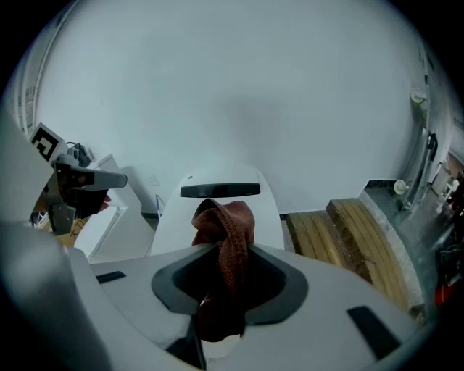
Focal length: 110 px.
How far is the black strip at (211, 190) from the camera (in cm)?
40.7
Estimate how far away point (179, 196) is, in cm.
39.4
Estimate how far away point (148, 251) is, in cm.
70.0
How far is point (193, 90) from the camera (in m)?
0.352
